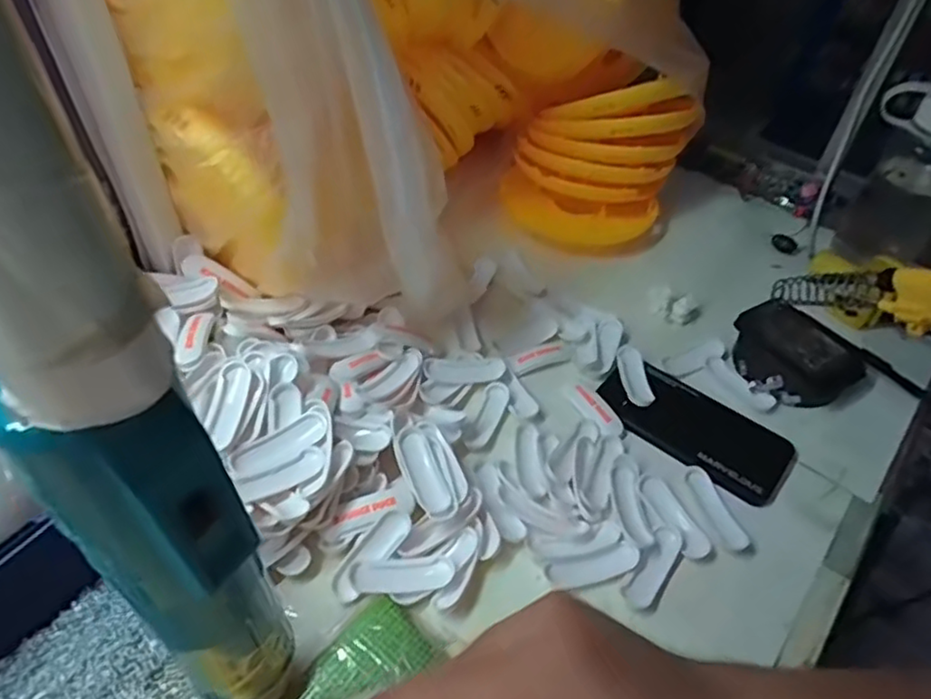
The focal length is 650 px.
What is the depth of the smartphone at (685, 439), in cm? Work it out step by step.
Opposite edges: (607, 376), (784, 481)
True size parallel to the image plane ≈ 17.3 cm
Apparent size = √((784 − 607)² + (481 − 376)²) = 206 px
Distance from the camera = focal length × true size ÷ apparent size = 650 × 17.3 ÷ 206 = 54.6 cm
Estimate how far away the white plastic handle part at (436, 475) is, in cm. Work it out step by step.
Opposite edges: (408, 425), (453, 513)
True size parallel to the image plane ≈ 7.4 cm
Apparent size = √((453 − 408)² + (513 − 425)²) = 99 px
Distance from the camera = focal length × true size ÷ apparent size = 650 × 7.4 ÷ 99 = 48.6 cm
